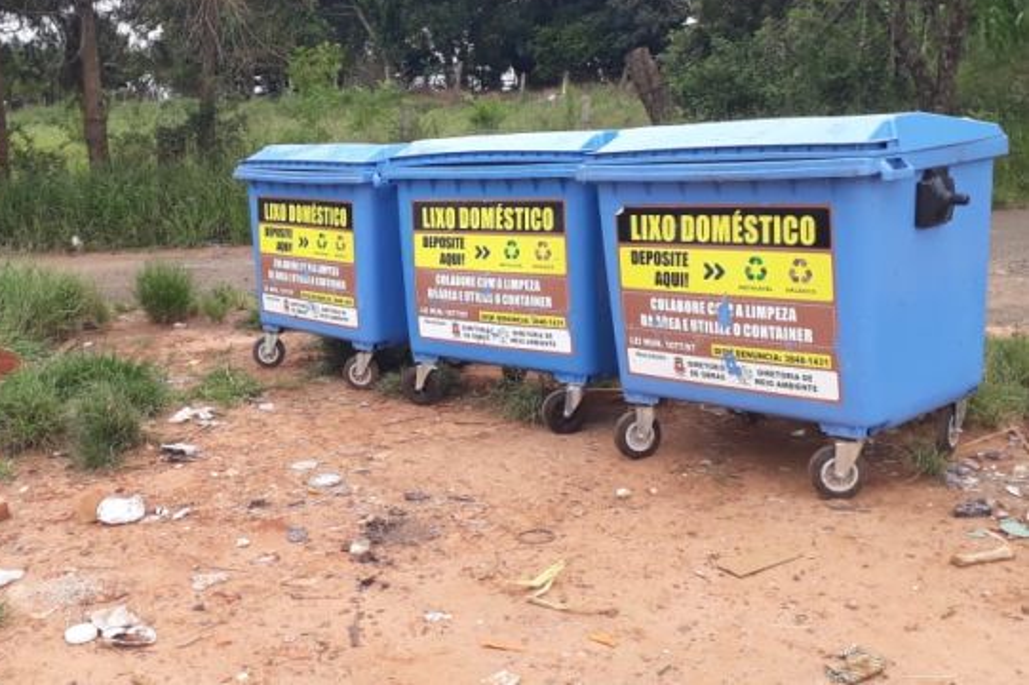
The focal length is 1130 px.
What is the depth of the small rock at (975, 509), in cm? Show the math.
Opposite edges: (951, 510), (994, 508)
True size ≈ 14.3 cm
Apparent size = sqrt((994 - 951)^2 + (510 - 508)^2) = 43 px
Distance = focal length * true size / apparent size = 1130 * 14.3 / 43 = 375.8 cm
